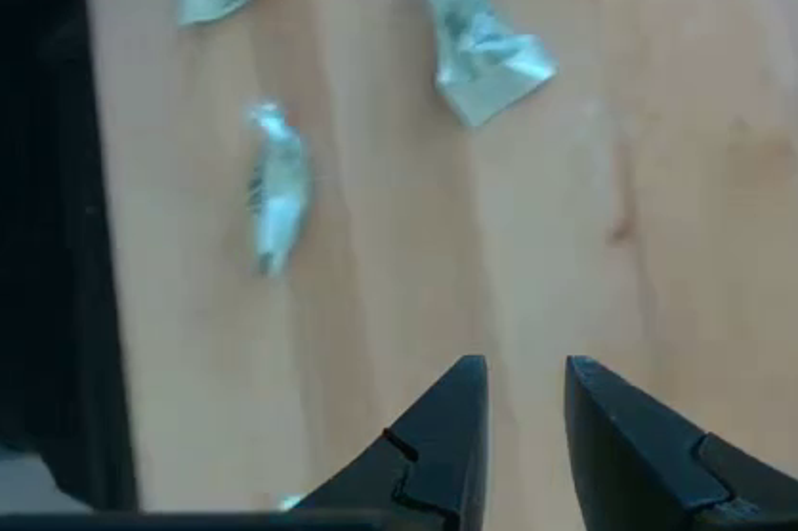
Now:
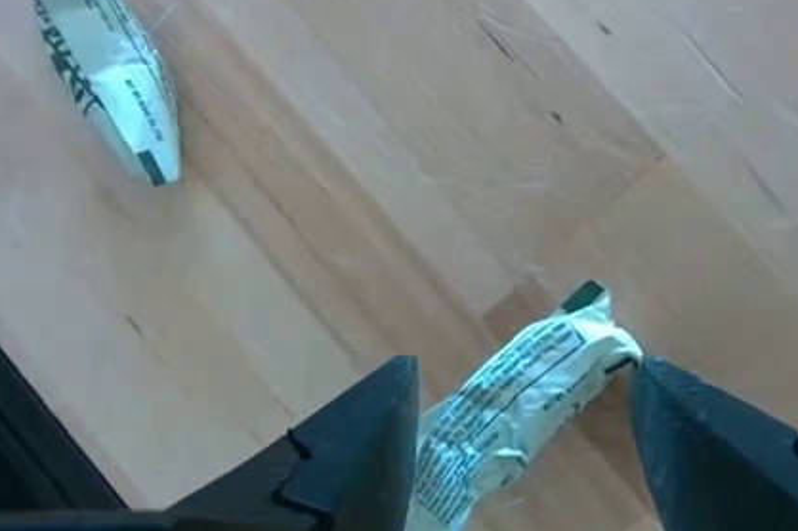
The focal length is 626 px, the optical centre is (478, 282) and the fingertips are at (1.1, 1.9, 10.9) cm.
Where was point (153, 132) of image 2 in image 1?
[278, 245]
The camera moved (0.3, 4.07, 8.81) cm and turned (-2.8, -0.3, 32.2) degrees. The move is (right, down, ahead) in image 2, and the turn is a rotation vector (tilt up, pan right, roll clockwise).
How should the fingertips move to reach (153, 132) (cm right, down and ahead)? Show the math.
Match in image 1: (278, 245)
Lens distortion: small
With the camera's turn undone = (278, 245) rotated by (2.8, 0.3, -32.2) degrees = (284, 327)
Disparity in y = 327 - 132 = 195 px
Pixels from centre = 327 - 282 = 45 px
Depth = (focal length × move down - pixels from centre × move ahead) / disparity = (626 × 4.07 - 45 × 8.81) / 195 = (2547.82 - 396.45) / 195 = 2151.37 / 195 = 11.0 cm
Right of the camera = (x - centre x) × depth / focal length = (153 - 478) × 11.0 / 626 = -5.7 cm
Down from the camera = (y - centre y) × depth / focal length = (132 - 282) × 11.0 / 626 = -2.6 cm
Offset = (right, down, depth) - fingertips = (-5.7, -2.6, 11.0) - (1.1, 1.9, 10.9) = (-6.8, -4.5, 0.1) cm
Between the fingers? no
